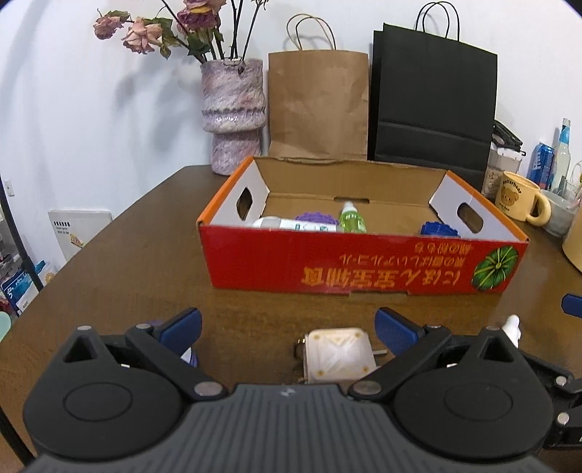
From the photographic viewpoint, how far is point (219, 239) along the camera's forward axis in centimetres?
21.8

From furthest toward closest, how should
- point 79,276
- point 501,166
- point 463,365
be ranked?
point 501,166
point 79,276
point 463,365

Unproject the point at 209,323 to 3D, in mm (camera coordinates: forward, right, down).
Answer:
(217, -68, 68)

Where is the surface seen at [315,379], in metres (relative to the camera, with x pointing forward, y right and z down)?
(0.142, 0.015, 0.078)

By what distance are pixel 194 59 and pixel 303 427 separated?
0.698 metres

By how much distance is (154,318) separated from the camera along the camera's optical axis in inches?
8.53

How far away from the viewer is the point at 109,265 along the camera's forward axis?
279 millimetres

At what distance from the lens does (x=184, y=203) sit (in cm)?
42.4

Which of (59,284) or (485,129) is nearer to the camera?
(59,284)

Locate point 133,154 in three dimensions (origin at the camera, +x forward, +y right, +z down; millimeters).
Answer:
(651, -442, -251)

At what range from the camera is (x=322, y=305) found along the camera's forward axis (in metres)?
0.236

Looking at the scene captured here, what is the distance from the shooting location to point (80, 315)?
20.8 cm

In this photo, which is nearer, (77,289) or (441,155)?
(77,289)

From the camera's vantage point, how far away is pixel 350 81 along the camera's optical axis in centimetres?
45.3

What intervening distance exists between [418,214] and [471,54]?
0.351 m

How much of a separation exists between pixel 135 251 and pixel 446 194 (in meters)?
0.460

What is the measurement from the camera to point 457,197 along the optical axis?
13.69 inches

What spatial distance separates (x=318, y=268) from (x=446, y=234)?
0.198m

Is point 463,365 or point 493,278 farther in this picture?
point 493,278

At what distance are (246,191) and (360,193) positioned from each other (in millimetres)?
189

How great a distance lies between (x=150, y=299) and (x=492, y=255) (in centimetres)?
33.5

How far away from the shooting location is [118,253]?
303 mm

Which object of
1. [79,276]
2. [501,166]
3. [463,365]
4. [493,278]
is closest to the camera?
[463,365]
